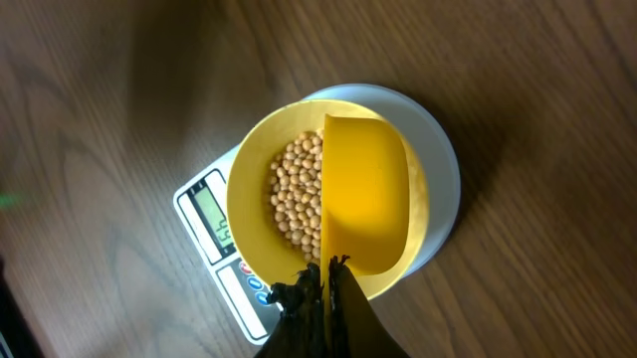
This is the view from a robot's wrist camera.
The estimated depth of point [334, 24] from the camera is 0.26 m.
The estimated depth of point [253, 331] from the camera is 0.27 m.
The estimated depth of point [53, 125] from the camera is 0.33 m.
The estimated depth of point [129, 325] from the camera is 0.32 m.
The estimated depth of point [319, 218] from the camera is 0.21 m.
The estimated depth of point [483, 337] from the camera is 0.24 m.
